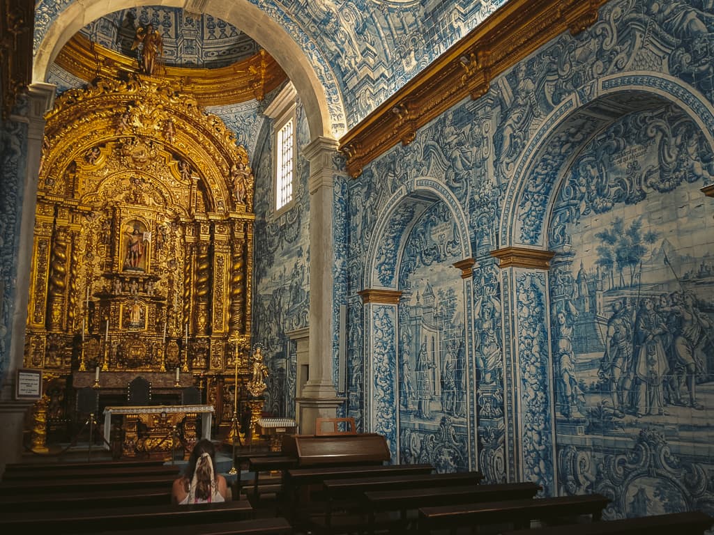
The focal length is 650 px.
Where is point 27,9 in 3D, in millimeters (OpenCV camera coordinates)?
(-3874, -3038, 7688)

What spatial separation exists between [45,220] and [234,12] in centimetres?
727

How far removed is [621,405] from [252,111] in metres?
14.3

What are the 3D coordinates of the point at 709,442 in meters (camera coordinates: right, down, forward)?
(3.48, 1.73, 6.46)

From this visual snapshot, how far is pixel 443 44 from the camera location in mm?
10414

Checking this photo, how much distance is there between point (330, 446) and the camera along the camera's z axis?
367 inches

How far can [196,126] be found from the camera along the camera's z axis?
728 inches

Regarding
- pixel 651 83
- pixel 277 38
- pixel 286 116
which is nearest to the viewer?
pixel 651 83

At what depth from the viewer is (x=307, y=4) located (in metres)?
12.8

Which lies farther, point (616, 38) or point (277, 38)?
point (277, 38)

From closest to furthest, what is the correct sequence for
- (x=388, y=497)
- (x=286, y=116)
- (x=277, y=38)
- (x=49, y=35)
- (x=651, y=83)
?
(x=388, y=497), (x=651, y=83), (x=49, y=35), (x=277, y=38), (x=286, y=116)

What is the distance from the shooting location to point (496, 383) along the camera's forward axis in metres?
8.63

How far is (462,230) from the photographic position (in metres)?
9.60

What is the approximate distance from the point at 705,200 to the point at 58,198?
572 inches

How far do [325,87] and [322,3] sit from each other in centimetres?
158

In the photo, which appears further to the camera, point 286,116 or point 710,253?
point 286,116

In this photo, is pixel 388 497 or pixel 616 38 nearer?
pixel 388 497

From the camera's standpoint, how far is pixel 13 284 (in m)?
10.1

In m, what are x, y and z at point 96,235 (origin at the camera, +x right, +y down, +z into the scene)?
(-6.82, -0.83, 17.12)

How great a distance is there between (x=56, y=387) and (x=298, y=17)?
33.1 feet

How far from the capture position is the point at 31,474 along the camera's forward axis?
7.01 metres

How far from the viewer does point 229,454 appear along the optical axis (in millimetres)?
13617

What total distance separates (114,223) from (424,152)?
1002cm
